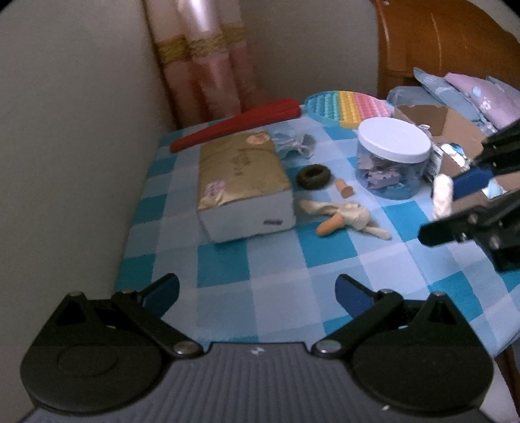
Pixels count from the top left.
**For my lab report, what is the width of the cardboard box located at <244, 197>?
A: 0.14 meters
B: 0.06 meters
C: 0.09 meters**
C: 0.09 meters

